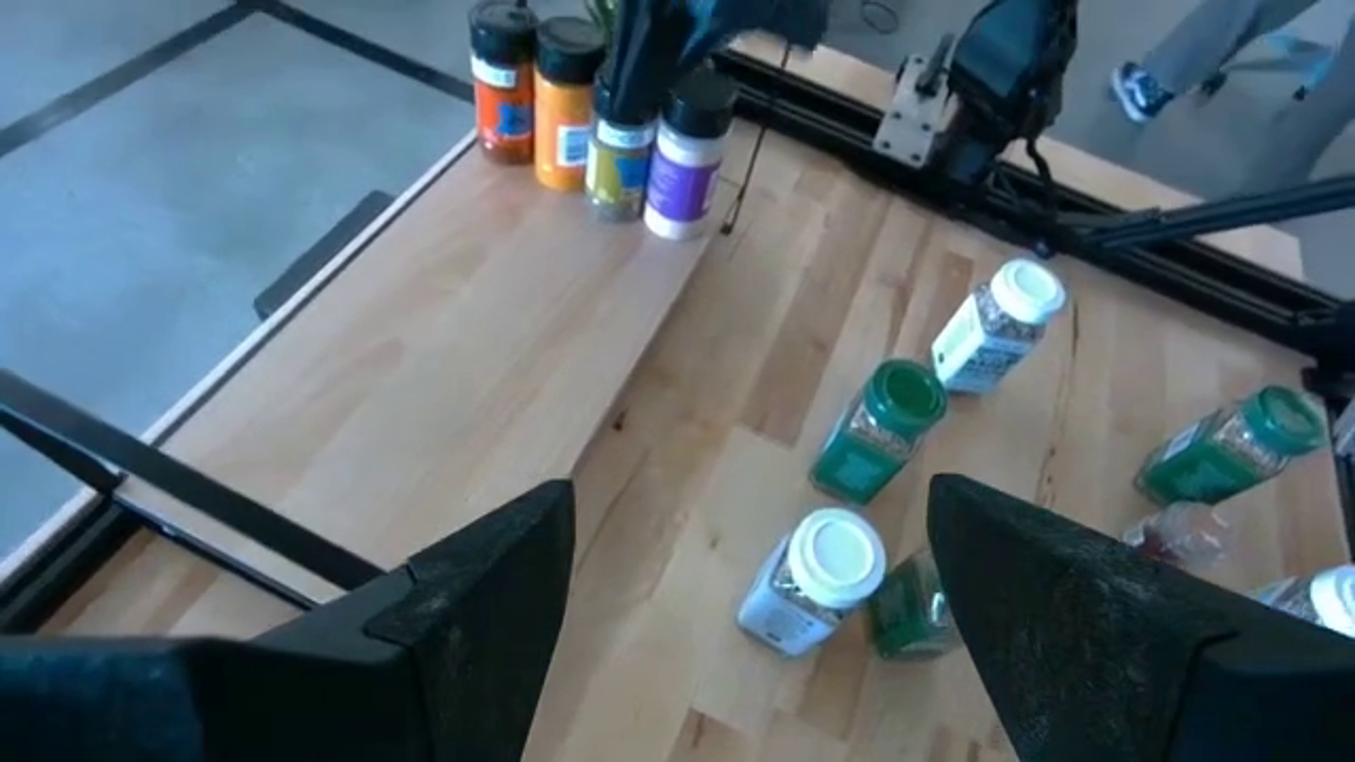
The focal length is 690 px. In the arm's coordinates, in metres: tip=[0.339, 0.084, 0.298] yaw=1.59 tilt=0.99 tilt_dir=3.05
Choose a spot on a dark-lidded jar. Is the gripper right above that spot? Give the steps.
Dark-lidded jar: pixel (896, 409)
Where the gripper would land: below the image
Error right in the image ≈ 0.140 m
Error up in the image ≈ 0.162 m
Image right, in the arm's axes = (cos(yaw), sin(yaw)) = (cos(1.59), sin(1.59)) = (-0.019, 1.000)
Image up, in the arm's axes = (-sin(yaw), cos(yaw)) = (-1.000, -0.019)
Move = error right * image right + error up * image up = 0.140 * (-0.019, 1.000) + 0.162 * (-1.000, -0.019) = (-0.165, 0.137) m
New position = tip + move = (0.339, 0.084) + (-0.165, 0.137) = (0.174, 0.221) m
Length of the move = sqrt((-0.165)^2 + 0.137^2) = 0.214 m
Lined up (within 0.02 m)? 0.214 >= 0.02, so no
